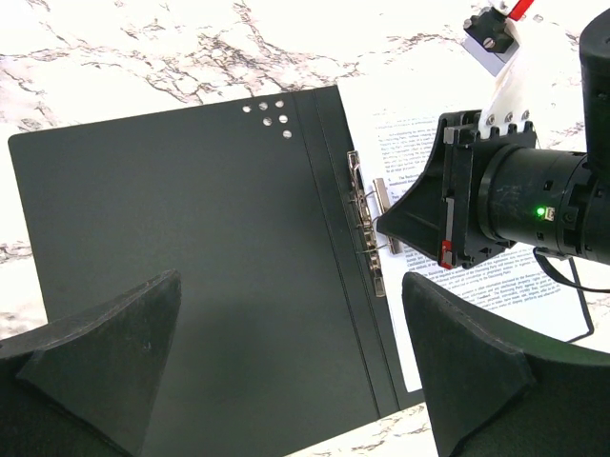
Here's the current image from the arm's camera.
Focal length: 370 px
Q1. What's the camera depth reading for the point at (236,317), in millimeters?
A1. 313 mm

Q2. Which one is more distant from the lens: the point at (570,97) or the point at (448,228)?
A2. the point at (570,97)

Q3. More than 430 mm between the camera and the point at (1,303)? Reply YES or NO.
A3. NO

